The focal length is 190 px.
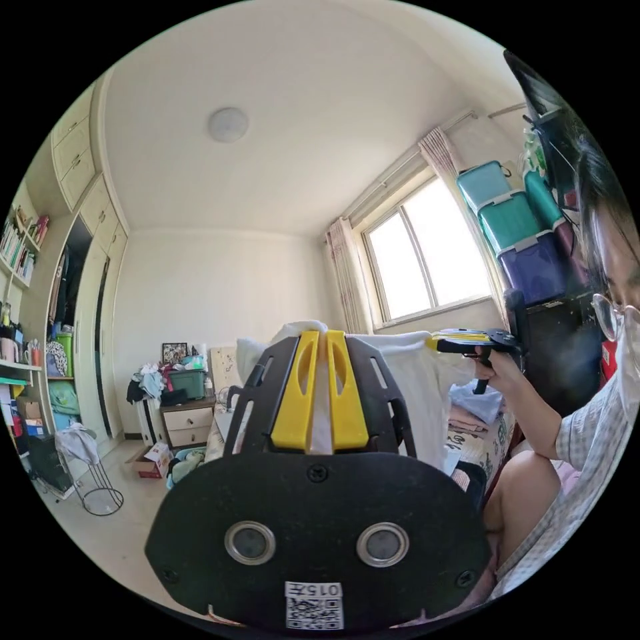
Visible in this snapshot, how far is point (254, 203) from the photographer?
2320mm

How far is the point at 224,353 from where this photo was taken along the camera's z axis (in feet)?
7.85

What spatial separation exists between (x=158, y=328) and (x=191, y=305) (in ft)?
1.96

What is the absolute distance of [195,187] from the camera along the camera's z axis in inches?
65.45

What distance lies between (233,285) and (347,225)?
84.50 inches

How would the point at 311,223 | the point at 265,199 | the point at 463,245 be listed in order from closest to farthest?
the point at 463,245 < the point at 265,199 < the point at 311,223

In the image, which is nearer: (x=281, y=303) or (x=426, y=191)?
(x=426, y=191)

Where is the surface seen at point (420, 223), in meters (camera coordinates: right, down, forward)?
(1.350, -1.398, 2.139)

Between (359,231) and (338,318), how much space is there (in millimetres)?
1606

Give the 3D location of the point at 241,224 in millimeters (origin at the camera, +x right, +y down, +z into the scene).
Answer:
(-1323, -1672, 2668)

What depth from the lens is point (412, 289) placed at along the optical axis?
2385mm

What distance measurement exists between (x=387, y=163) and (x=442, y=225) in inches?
46.46

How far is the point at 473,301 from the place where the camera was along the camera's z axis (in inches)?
59.58

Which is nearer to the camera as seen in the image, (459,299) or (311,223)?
(459,299)

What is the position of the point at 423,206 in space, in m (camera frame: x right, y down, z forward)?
(1.394, -1.643, 2.051)

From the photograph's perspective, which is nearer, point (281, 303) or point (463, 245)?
point (463, 245)

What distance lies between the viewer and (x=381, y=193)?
2.35 metres

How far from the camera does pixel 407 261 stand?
2.42 m

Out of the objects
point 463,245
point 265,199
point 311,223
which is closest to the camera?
point 463,245

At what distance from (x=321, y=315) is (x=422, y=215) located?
229.8 cm

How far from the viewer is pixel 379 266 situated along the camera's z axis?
289.5 cm

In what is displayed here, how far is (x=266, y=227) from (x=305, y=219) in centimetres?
68.9

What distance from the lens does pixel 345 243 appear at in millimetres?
2915
